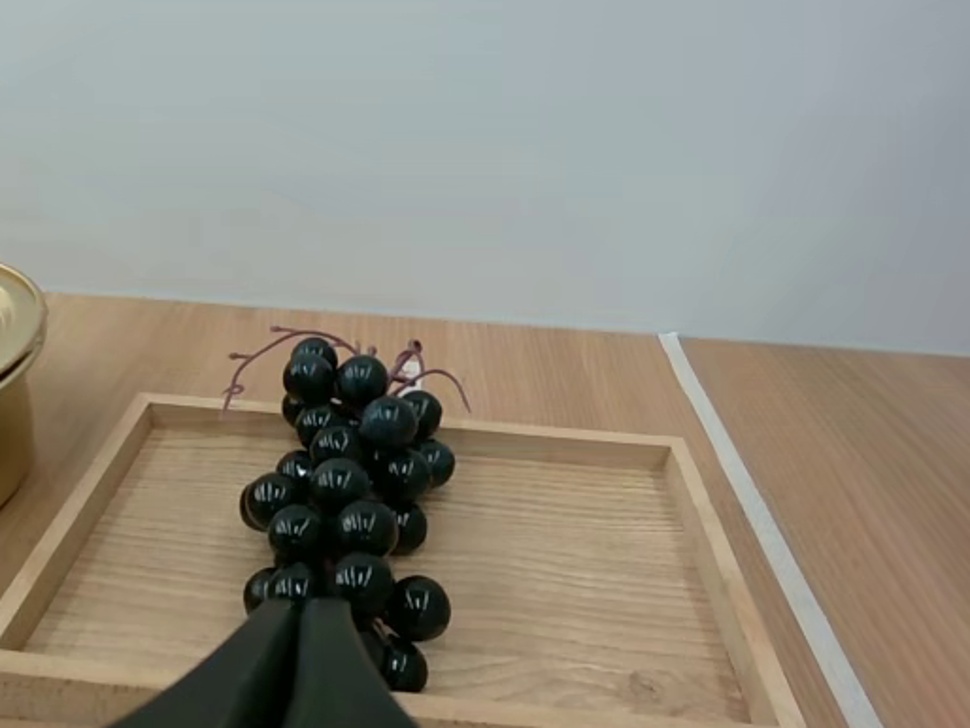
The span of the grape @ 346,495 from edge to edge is 2.0 cm.
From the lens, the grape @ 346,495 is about 25.1 cm away.
